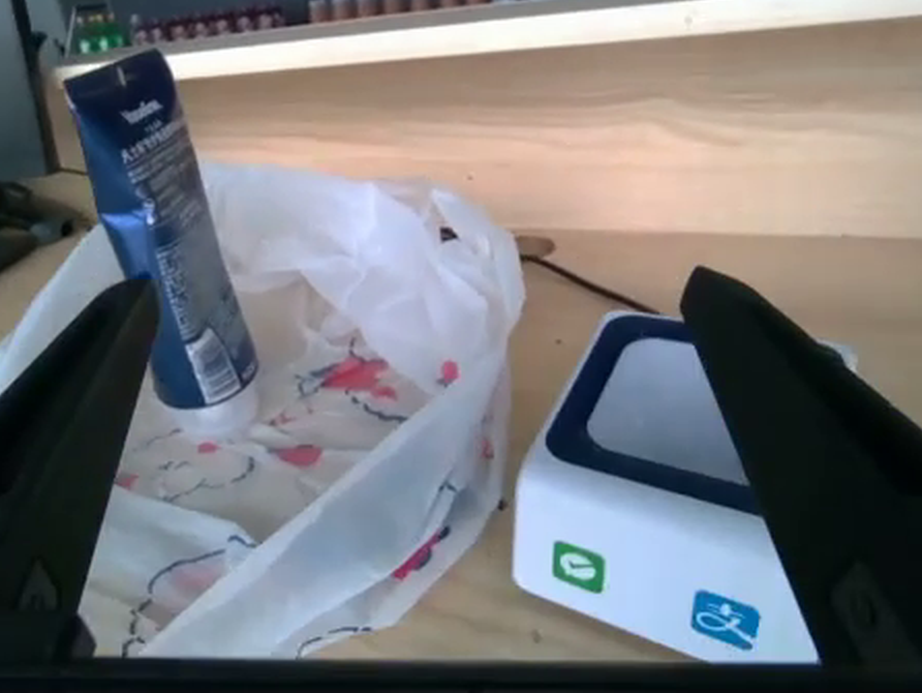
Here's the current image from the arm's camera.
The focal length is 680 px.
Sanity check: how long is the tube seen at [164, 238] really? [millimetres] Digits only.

167

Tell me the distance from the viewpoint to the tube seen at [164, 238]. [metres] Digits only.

0.306

